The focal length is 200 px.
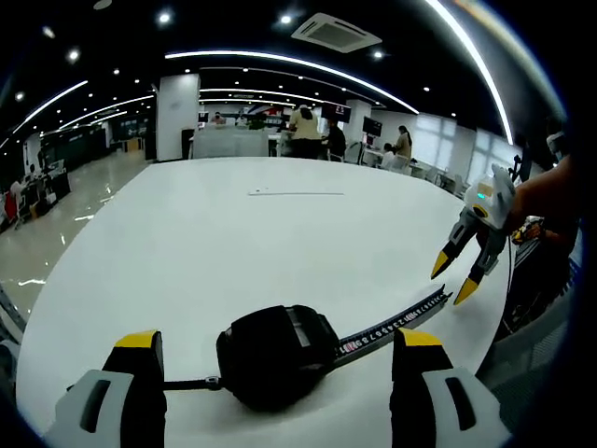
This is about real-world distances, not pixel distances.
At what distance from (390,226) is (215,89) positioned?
7005mm

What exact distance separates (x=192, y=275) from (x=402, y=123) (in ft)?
23.66

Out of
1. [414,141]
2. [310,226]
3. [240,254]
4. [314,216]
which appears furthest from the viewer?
[414,141]

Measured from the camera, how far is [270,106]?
216.65 inches

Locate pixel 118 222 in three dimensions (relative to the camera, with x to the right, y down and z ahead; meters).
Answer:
(-0.378, -0.032, 0.318)

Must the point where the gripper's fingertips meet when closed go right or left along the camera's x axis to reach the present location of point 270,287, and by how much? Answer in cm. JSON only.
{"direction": "left", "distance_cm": 2.7}

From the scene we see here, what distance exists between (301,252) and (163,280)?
21.3 centimetres

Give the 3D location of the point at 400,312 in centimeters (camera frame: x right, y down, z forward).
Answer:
(14.9, 10.1, 22.3)

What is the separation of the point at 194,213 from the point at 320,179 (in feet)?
1.67

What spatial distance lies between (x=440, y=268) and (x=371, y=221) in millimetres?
251

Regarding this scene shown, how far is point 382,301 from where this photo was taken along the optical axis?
24.1 centimetres

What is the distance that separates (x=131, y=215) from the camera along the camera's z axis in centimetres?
35.2

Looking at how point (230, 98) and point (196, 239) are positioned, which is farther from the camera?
point (230, 98)

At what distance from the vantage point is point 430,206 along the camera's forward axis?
72.4 cm

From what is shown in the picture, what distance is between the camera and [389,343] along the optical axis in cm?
18.2

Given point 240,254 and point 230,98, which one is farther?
point 230,98

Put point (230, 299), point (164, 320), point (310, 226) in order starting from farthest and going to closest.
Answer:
1. point (310, 226)
2. point (230, 299)
3. point (164, 320)

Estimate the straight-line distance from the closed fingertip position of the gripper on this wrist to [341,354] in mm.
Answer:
87

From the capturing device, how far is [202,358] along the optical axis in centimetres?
14.9

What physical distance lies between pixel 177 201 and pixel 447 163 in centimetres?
622.5

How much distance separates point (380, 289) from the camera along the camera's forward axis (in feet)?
0.85

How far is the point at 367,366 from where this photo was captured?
15.9cm

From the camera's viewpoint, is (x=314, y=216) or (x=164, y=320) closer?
(x=164, y=320)

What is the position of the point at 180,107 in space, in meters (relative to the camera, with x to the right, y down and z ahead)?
(-3.189, -3.774, 4.232)

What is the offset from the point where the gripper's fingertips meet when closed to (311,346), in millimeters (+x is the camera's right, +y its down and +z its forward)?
(9, 4, -15)

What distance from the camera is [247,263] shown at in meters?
0.28

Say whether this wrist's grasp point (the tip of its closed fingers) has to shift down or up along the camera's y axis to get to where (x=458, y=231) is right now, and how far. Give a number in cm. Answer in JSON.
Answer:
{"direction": "up", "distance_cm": 6.6}
